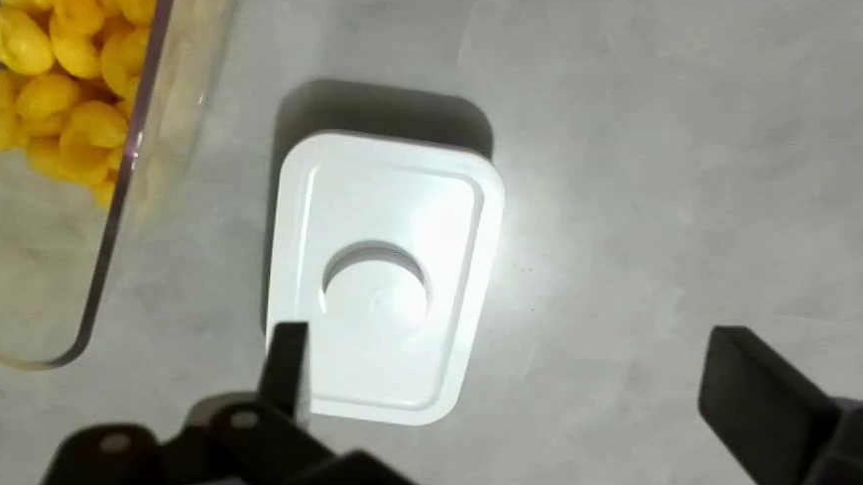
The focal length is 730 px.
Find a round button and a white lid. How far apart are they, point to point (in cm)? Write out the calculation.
Round button: pixel (373, 287), depth ≈ 34.5 cm
White lid: pixel (391, 202), depth ≈ 33.6 cm
Gap in the image plane ≈ 4.0 cm
Depth gap = 34.5 − 33.6 = 0.9 cm
Straight-line distance = √(gap in the image plane² + depth gap²) = √(4.0² + 0.9²) = 4.1 cm
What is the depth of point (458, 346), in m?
0.369
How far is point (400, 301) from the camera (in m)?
0.348
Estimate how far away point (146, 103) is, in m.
0.192
